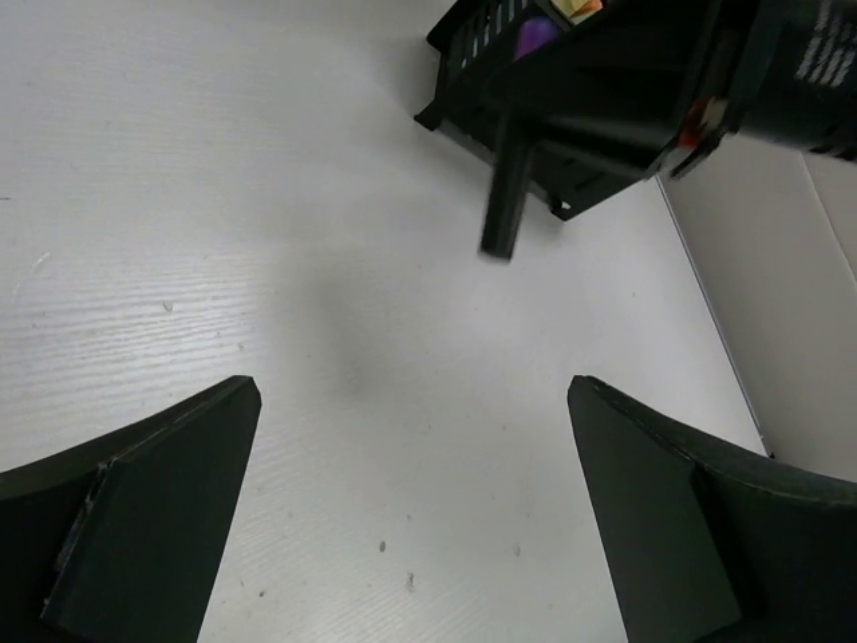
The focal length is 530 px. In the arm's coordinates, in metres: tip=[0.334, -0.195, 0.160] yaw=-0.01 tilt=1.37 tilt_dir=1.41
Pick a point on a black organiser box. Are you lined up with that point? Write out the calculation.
Black organiser box: at (462, 54)
Where the gripper would land, going straight down: (238, 463)
Gap right in the image ~ 0.108 m
Gap up in the image ~ 0.319 m
Image right, in the arm's axes = (cos(yaw), sin(yaw)) = (cos(-0.01), sin(-0.01)) = (1.000, -0.010)
Image up, in the arm's axes = (-sin(yaw), cos(yaw)) = (0.010, 1.000)
Move = gap right * image right + gap up * image up = 0.108 * (1.000, -0.010) + 0.319 * (0.010, 1.000) = (0.111, 0.318) m
Goal = tip + move = (0.334, -0.195) + (0.111, 0.318) = (0.445, 0.123) m
Length of the move = sqrt(0.111**2 + 0.318**2) = 0.337 m
Lined up (within 0.02 m)? 0.337 >= 0.02, so no
